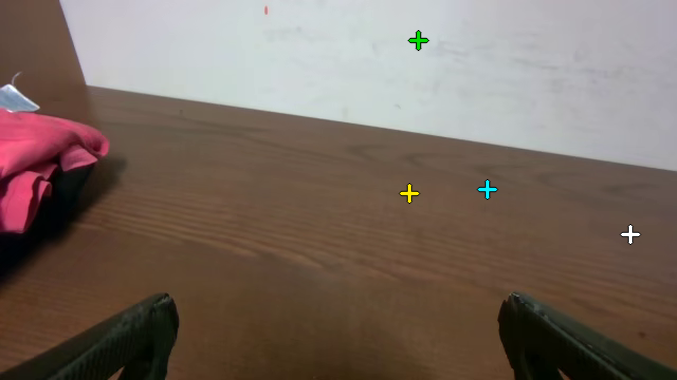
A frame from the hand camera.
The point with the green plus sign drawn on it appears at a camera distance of 52.8 cm.
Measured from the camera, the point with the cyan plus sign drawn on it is 47.6 cm away.
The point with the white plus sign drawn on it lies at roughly 42.2 cm from the camera.
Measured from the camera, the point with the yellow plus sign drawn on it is 44.9 cm away.
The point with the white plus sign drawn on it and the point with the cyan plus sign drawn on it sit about 17.5 cm from each other.
